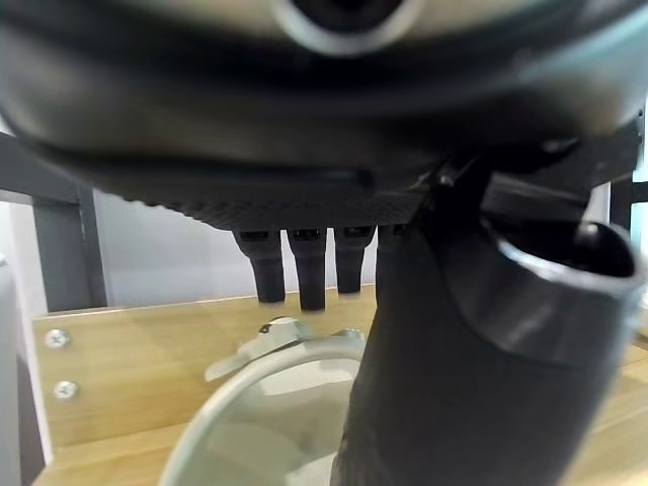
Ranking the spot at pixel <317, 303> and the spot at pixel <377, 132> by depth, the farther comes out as the spot at pixel <317, 303>.
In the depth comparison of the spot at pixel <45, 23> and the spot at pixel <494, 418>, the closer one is the spot at pixel <45, 23>.
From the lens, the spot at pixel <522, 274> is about 5.4 centimetres away.
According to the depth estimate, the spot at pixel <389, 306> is 7.4 centimetres from the camera.
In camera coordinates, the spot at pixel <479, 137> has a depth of 5.2 centimetres.
